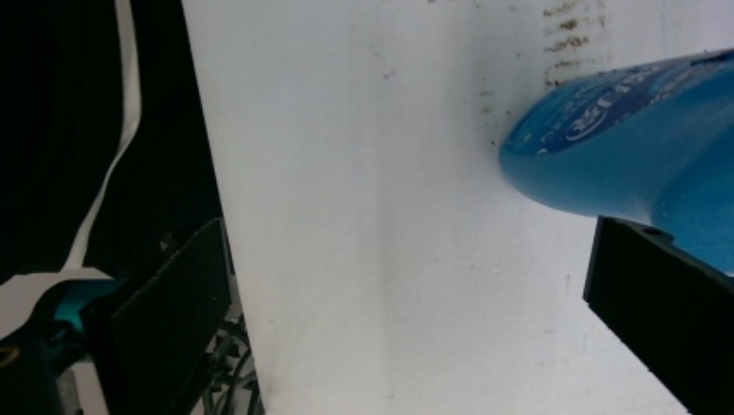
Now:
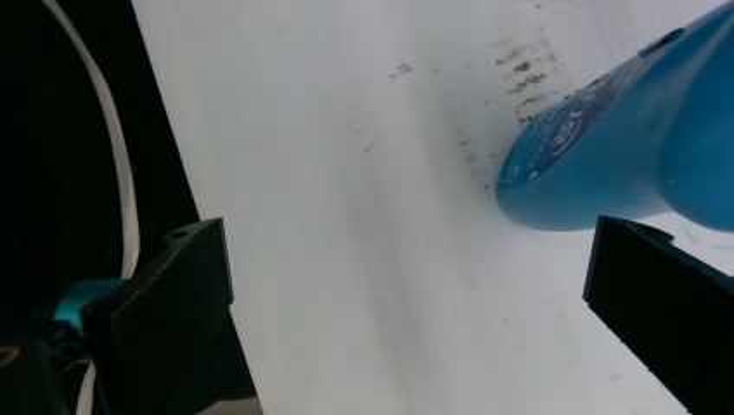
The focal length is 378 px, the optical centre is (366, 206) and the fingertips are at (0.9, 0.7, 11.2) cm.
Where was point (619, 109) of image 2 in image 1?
[647, 118]
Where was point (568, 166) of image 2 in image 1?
[579, 158]
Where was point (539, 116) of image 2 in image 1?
[566, 84]
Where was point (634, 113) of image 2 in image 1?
[661, 129]
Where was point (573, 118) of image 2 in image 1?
[600, 106]
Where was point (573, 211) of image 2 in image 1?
[567, 198]
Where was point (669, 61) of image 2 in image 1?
[716, 86]
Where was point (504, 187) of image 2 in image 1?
[510, 150]
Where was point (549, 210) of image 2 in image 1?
[545, 188]
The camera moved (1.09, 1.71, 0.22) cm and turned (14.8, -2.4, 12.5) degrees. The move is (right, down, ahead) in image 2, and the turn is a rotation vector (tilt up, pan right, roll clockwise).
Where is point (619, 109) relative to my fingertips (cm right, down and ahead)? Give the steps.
Same point in image 1: (647, 118)
Lens distortion: small
Corrected for the turn = (647, 118) rotated by (-14.8, 2.4, -12.5) degrees = (643, 156)
Disparity in y = 156 − 109 = 47 px
Pixels from centre = 156 − 206 = -50 px
Depth = (focal length × move down − pixels from centre × move ahead) / disparity = (378 × 1.71 − (-50) × 0.22) / 47 = (646.38 − (-11)) / 47 = 657.38 / 47 = 14.0 cm
Right of the camera = (x − centre x) × depth / focal length = (619 − 366) × 14.0 / 378 = 9.4 cm
Down from the camera = (y − centre y) × depth / focal length = (109 − 206) × 14.0 / 378 = -3.6 cm
Offset = (right, down, depth) − fingertips = (9.4, -3.6, 14.0) − (0.9, 0.7, 11.2) = (8.5, -4.3, 2.8) cm
Between the fingers? no
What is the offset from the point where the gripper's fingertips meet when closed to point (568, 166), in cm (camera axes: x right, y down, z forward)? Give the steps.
Same point in image 1: (579, 158)
Lens distortion: small
Corrected for the turn = (579, 158) rotated by (-14.8, 2.4, -12.5) degrees = (592, 208)
Disparity in y = 208 − 166 = 42 px
Pixels from centre = 208 − 206 = 2 px
Depth = (focal length × move down − pixels from centre × move ahead) / disparity = (378 × 1.71 − 2 × 0.22) / 42 = (646.38 − 0.44) / 42 = 645.94 / 42 = 15.4 cm
Right of the camera = (x − centre x) × depth / focal length = (568 − 366) × 15.4 / 378 = 8.2 cm
Down from the camera = (y − centre y) × depth / focal length = (166 − 206) × 15.4 / 378 = -1.6 cm
Offset = (right, down, depth) − fingertips = (8.2, -1.6, 15.4) − (0.9, 0.7, 11.2) = (7.3, -2.3, 4.2) cm
Between the fingers? no
